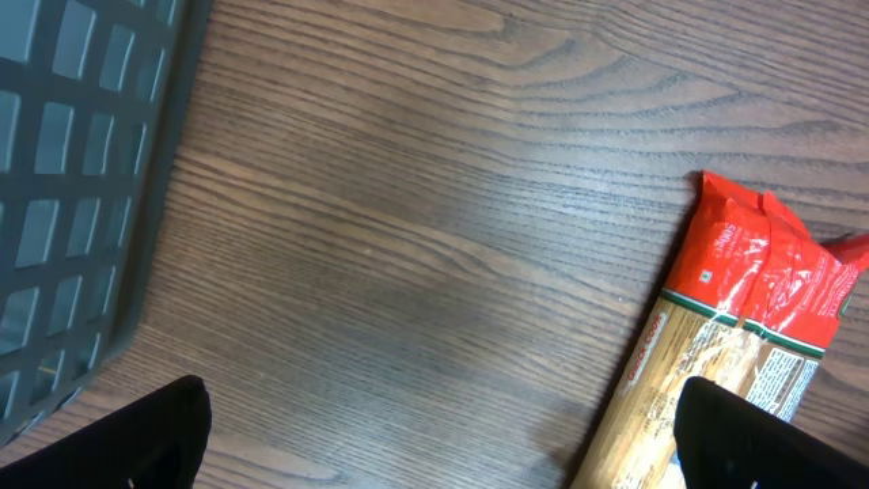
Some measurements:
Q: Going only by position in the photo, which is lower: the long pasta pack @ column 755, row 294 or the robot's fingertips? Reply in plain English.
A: In the photo, the robot's fingertips appear lower than the long pasta pack @ column 755, row 294.
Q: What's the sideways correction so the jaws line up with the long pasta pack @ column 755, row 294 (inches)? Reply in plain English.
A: Taken left-right from the claw, the long pasta pack @ column 755, row 294 is located 6.1 in right.
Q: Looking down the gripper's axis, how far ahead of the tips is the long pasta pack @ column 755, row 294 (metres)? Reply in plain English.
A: Looking down the gripper's axis, the fingertips are behind the long pasta pack @ column 755, row 294 by 0.110 m.
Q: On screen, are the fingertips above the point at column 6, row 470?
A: Yes.
